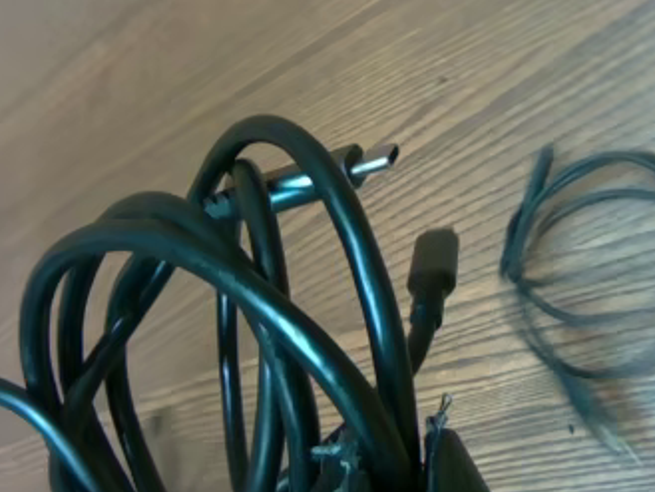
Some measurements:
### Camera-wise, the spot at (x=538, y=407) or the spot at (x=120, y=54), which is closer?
spot at (x=538, y=407)

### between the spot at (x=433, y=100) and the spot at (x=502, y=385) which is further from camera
spot at (x=433, y=100)

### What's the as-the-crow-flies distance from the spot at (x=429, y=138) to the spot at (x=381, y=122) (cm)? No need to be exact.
4

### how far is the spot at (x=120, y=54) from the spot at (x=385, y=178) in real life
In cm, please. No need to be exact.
37

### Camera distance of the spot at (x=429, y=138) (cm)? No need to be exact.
39

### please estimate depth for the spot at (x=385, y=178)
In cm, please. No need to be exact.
41

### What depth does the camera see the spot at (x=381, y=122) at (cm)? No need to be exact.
42

